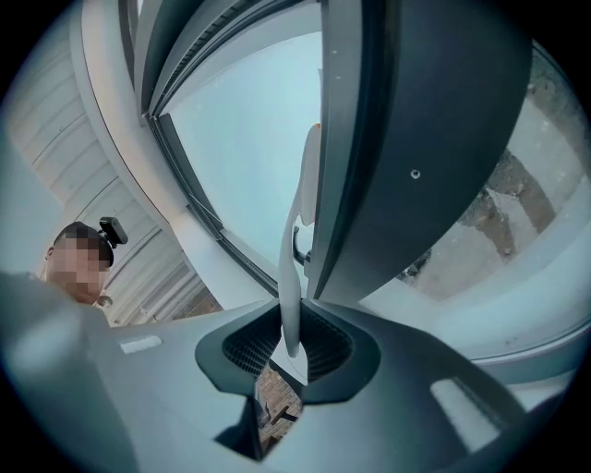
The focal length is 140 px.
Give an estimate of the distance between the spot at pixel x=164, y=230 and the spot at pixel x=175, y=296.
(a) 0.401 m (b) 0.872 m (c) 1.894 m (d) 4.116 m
(b)

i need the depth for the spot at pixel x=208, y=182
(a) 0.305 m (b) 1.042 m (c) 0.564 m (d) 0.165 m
(c)

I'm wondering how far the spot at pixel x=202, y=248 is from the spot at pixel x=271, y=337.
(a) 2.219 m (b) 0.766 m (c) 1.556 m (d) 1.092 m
(d)

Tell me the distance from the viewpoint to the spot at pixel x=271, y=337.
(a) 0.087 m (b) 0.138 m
(a)

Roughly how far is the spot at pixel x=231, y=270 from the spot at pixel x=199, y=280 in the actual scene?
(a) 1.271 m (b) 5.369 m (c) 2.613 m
(a)

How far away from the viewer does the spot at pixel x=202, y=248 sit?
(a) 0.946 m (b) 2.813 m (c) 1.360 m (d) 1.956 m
(a)

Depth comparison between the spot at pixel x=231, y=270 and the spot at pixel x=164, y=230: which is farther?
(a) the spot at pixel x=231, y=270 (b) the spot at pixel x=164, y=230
(b)

